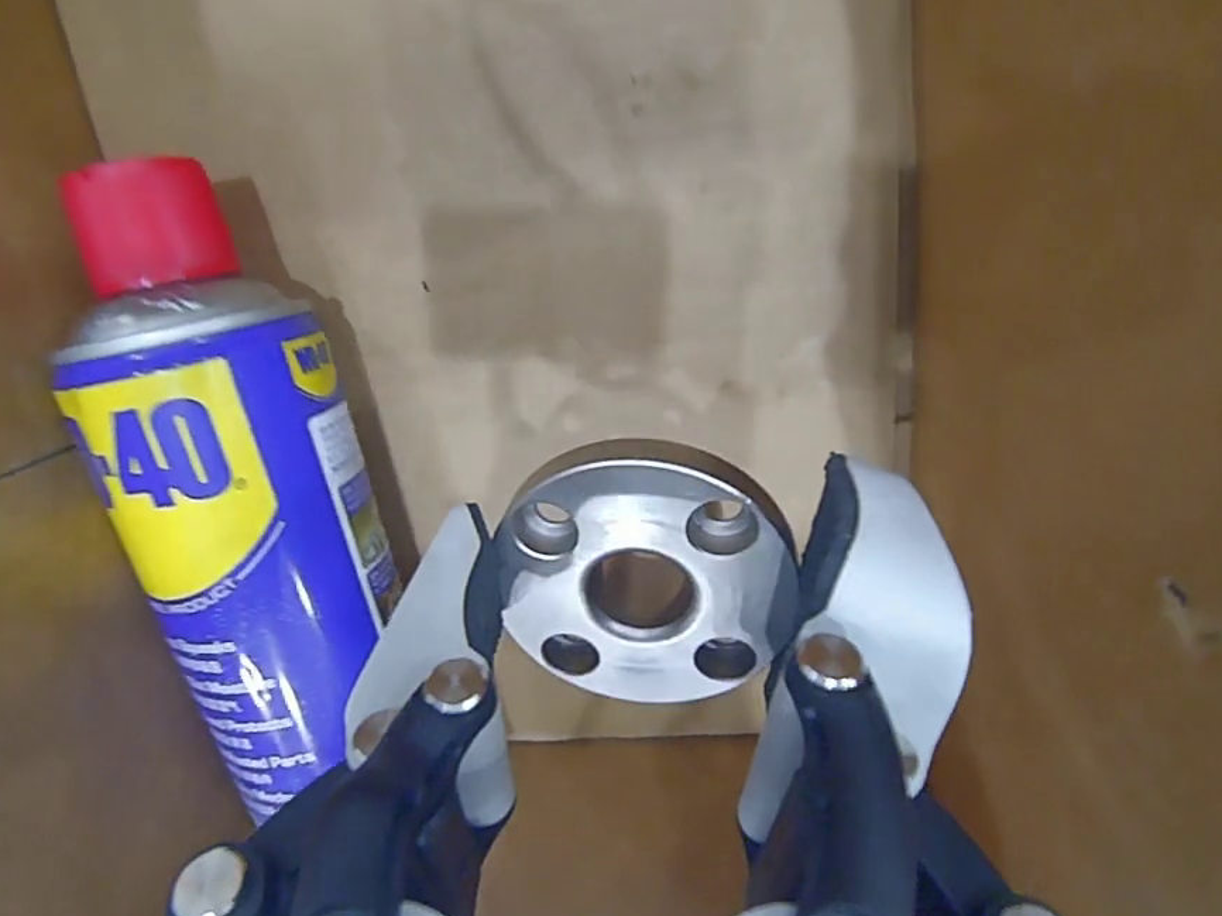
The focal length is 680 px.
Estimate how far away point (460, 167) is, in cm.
17.5
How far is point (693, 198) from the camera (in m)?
0.171
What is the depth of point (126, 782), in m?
0.174
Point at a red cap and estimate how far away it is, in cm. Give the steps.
Position in the image: (148, 222)
Edges: (137, 158), (160, 283)
Span in the image = sqrt((160 - 137)^2 + (283 - 158)^2) = 127 px
True span ≈ 2.7 cm
Depth = focal length * true span / span in the image = 680 * 2.7 / 127 = 14.5 cm
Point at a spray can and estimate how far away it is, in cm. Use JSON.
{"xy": [198, 387], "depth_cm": 14.8}
